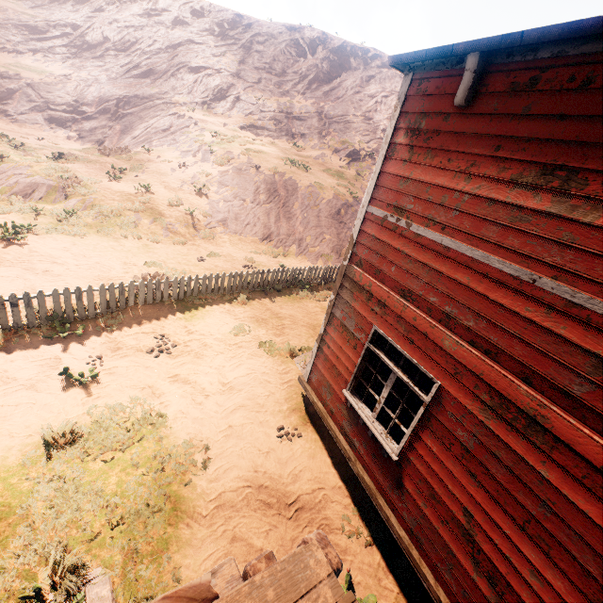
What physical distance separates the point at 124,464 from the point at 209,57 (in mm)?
44548

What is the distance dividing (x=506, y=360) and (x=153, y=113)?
3535 cm

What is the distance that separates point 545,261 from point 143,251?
13.4m

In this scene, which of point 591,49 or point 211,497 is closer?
point 591,49

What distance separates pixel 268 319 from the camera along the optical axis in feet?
33.9

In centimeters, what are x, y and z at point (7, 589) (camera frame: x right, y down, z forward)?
(-353, 345, 361)

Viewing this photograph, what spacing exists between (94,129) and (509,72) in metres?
36.6

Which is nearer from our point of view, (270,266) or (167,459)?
(167,459)

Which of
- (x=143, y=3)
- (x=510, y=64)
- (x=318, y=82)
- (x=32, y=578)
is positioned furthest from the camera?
(x=143, y=3)

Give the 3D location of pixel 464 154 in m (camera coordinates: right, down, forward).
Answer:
(2.03, -1.84, 3.77)

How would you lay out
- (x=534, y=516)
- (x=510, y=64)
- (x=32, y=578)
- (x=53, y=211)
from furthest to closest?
(x=53, y=211), (x=32, y=578), (x=510, y=64), (x=534, y=516)

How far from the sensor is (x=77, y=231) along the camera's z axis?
12453mm

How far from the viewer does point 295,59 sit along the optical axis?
1594 inches

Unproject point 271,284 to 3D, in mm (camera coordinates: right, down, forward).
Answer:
(-1239, -728, 12586)

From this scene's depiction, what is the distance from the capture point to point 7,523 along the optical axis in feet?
13.6

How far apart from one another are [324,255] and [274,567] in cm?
1614

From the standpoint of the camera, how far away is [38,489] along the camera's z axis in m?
4.53

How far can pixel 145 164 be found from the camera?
19578mm

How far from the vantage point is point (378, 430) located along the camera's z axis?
4.93 meters

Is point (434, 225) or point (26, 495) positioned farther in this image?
point (26, 495)

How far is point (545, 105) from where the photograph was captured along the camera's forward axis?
3.03 metres

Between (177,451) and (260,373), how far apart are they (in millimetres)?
2731

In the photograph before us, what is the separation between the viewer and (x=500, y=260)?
3.37 m
